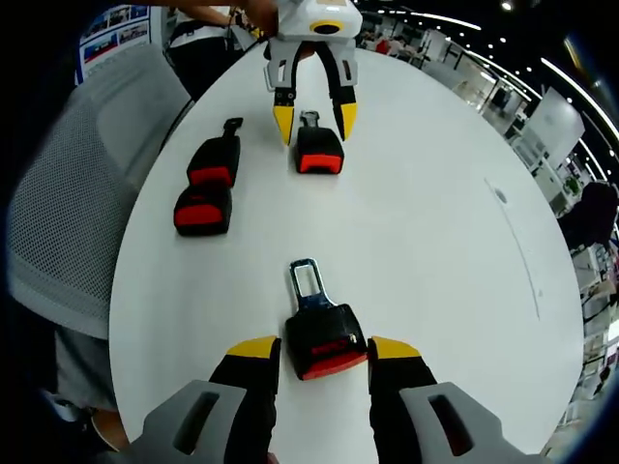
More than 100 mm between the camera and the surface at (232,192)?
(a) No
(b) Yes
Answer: b
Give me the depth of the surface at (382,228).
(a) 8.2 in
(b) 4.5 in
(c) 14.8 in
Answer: a
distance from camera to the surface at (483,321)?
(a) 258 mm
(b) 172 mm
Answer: b
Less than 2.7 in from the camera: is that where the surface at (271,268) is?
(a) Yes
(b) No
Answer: b
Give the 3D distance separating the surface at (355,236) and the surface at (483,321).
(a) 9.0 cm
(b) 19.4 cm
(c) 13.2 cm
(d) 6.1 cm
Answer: b
